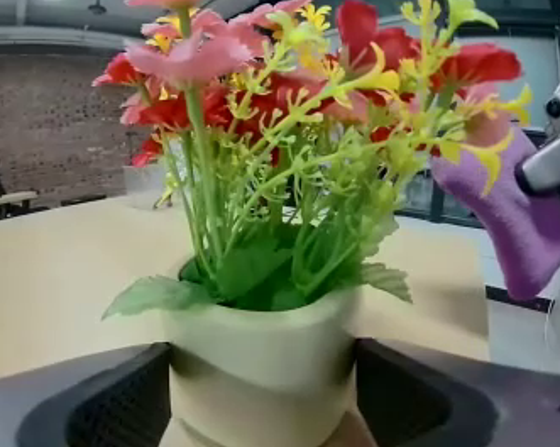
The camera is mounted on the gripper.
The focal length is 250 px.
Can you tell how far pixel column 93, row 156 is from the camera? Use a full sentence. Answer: The camera is separated from pixel column 93, row 156 by 310 cm.
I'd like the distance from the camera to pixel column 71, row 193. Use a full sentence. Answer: From the viewpoint of this photo, pixel column 71, row 193 is 293 cm away.
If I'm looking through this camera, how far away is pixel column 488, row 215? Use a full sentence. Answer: Pixel column 488, row 215 is at a depth of 16 cm.
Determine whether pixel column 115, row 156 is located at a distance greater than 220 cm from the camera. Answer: Yes
